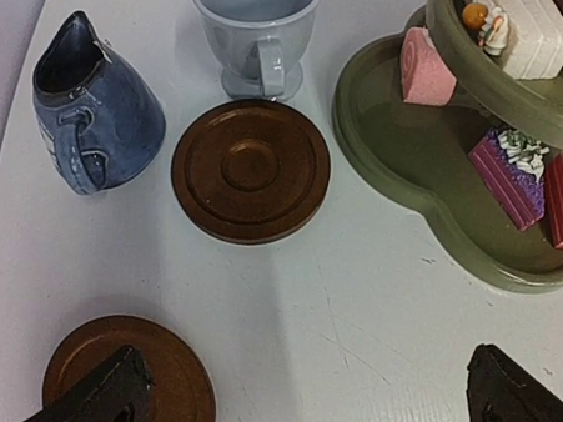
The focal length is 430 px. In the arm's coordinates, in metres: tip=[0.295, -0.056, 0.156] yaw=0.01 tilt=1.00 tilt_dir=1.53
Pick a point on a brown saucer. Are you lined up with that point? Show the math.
Brown saucer: at (182, 392)
Where the gripper would land if lowered vertically: (291, 383)
Error right in the image ≈ -0.063 m
Error up in the image ≈ -0.010 m
Image right, in the arm's axes = (cos(yaw), sin(yaw)) = (cos(0.01), sin(0.01)) = (1.000, 0.010)
Image up, in the arm's axes = (-sin(yaw), cos(yaw)) = (-0.010, 1.000)
Move = error right * image right + error up * image up = -0.063 * (1.000, 0.010) + (-0.010) * (-0.010, 1.000) = (-0.063, -0.011) m
New position = tip + move = (0.295, -0.056) + (-0.063, -0.011) = (0.232, -0.067) m
Length of the move = sqrt((-0.063)^2 + (-0.011)^2) = 0.064 m
Lined up (within 0.02 m)? 0.064 >= 0.02, so no
